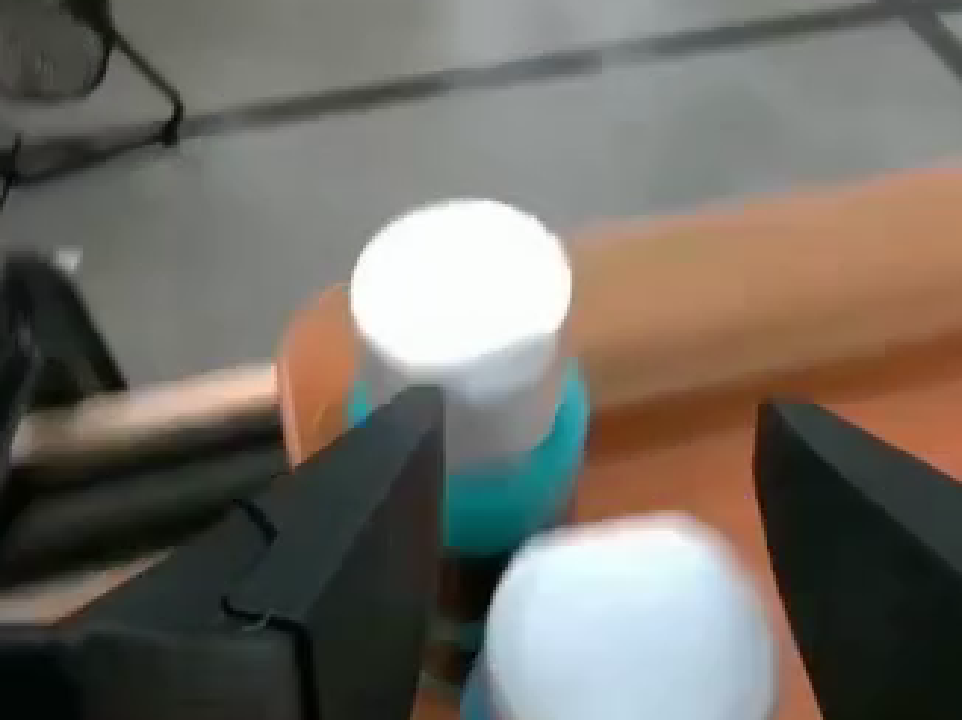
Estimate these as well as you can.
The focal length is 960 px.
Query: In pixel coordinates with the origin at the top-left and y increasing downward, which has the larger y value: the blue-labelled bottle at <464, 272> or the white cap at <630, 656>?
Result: the white cap
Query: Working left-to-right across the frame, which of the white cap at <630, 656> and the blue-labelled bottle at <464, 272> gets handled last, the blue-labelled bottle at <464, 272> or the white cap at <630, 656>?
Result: the white cap
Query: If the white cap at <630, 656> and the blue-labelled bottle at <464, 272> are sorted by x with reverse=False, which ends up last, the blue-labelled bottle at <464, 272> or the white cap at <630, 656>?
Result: the white cap
